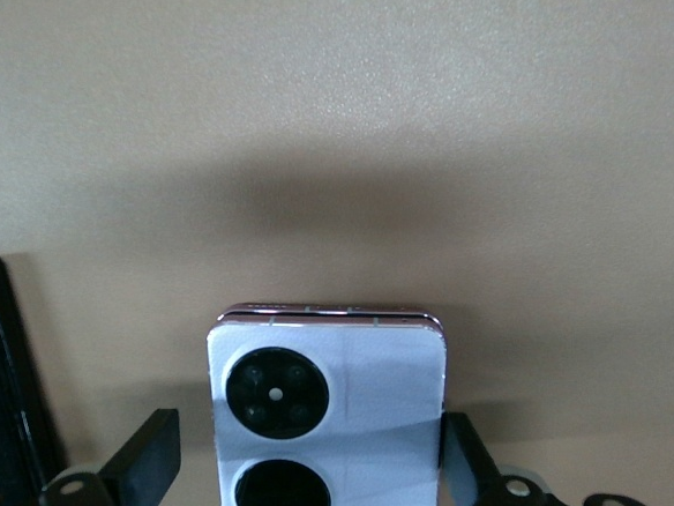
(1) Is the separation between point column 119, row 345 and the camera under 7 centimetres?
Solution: No.
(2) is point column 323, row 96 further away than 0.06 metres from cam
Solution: Yes.
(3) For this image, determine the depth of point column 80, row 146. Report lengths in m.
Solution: 0.140 metres.
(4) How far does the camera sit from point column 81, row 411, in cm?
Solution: 16.4 centimetres.
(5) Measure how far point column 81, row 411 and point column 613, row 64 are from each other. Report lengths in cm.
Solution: 20.9 centimetres.
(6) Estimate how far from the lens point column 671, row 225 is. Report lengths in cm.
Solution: 13.4 centimetres.
